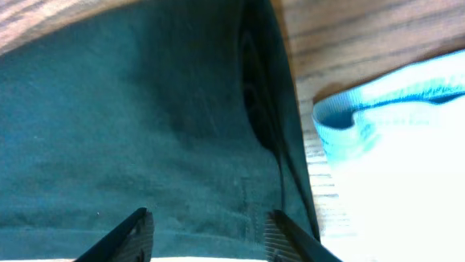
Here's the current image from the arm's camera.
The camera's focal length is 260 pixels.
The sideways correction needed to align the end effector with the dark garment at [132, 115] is 36 millimeters left.
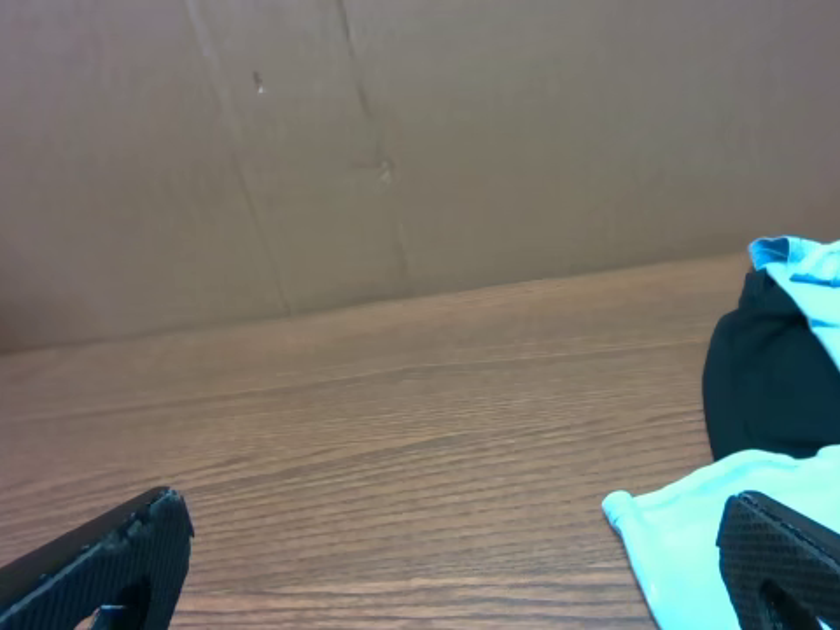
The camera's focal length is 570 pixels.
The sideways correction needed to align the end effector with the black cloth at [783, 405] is 215 millimeters right.
